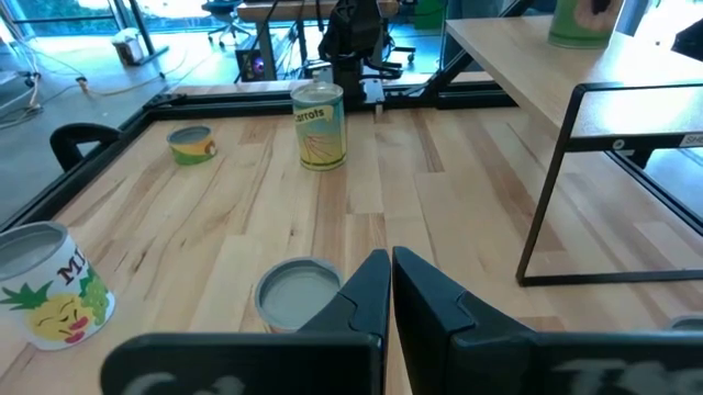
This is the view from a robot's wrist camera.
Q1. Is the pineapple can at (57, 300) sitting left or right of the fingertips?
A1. Left

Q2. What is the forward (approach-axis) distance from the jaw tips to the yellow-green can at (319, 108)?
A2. 35.2 cm

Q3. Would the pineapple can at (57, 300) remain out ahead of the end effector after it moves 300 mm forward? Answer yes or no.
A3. No

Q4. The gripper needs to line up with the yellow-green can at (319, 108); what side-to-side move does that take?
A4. Left by 5.6 cm

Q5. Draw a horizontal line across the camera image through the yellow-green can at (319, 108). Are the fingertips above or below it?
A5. Below

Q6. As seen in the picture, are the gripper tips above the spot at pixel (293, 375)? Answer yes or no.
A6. Yes

